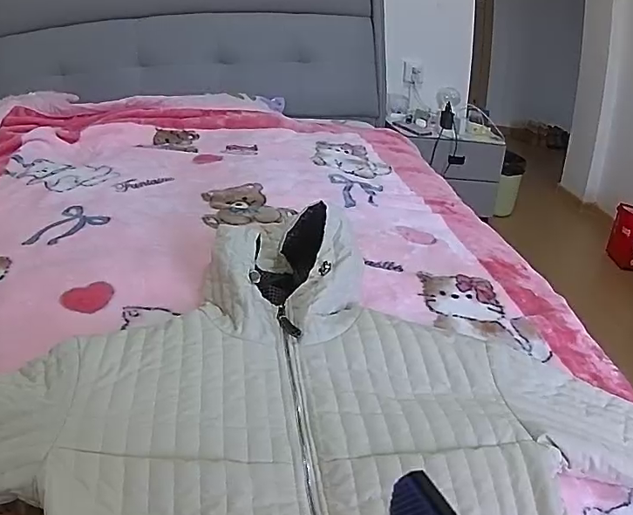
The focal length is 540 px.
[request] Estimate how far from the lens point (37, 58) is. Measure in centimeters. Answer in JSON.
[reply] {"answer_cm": 170.2}
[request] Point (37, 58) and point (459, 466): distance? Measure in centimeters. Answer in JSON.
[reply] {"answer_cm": 191.1}
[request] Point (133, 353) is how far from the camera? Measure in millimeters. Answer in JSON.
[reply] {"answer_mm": 585}
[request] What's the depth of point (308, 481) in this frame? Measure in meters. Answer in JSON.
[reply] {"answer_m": 0.471}
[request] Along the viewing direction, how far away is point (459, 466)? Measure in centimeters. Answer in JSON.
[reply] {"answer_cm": 49.2}
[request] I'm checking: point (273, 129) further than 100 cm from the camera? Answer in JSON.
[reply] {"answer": true}
